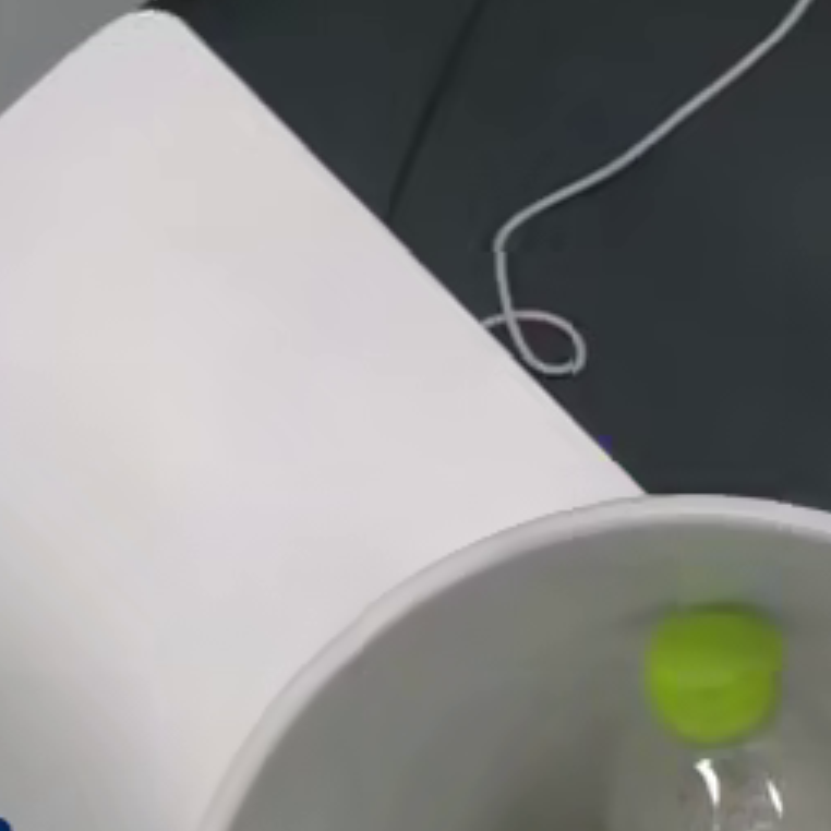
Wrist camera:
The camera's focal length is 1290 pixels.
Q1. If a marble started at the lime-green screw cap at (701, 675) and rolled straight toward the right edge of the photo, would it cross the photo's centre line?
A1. no

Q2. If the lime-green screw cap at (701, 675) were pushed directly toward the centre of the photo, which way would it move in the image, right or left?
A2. left

